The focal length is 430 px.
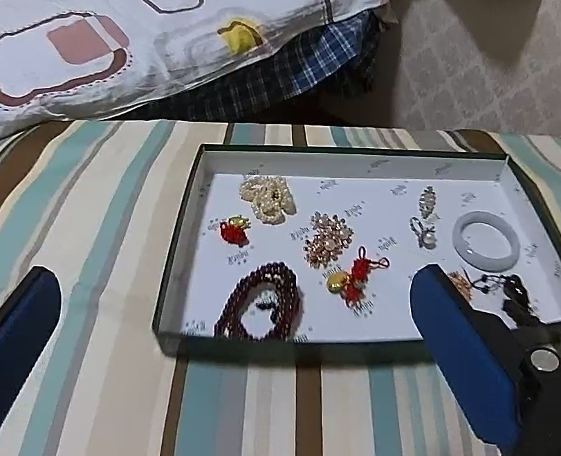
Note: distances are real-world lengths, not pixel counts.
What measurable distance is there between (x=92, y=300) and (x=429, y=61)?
3.161 feet

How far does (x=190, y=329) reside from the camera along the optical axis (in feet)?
0.983

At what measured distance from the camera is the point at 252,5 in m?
0.754

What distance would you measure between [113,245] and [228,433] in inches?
7.47

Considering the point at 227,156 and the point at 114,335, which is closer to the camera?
the point at 114,335

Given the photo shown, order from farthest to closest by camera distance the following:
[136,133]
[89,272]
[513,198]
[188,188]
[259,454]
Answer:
[136,133] → [513,198] → [188,188] → [89,272] → [259,454]

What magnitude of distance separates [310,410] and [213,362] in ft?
0.244

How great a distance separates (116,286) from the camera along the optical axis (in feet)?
1.050

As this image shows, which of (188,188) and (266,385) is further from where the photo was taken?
(188,188)

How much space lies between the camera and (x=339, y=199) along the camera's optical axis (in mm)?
405

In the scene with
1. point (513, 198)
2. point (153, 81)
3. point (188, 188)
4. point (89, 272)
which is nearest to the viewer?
point (89, 272)

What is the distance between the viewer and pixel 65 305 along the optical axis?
30.2 centimetres

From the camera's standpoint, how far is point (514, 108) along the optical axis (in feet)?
2.862

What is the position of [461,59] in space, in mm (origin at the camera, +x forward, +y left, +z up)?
(900, -446, 383)

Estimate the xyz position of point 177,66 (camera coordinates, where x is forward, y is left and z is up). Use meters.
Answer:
(0.650, 0.168, 0.263)

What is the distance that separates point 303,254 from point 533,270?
216 mm

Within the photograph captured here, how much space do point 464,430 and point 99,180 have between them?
396mm

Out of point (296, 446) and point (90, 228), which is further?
point (90, 228)

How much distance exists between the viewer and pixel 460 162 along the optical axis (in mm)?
416

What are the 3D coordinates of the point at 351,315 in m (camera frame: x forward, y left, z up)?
(0.316, -0.054, -0.067)

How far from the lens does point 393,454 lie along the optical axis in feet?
0.789

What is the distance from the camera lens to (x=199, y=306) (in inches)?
12.37

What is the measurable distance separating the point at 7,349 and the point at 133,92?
60.1 centimetres
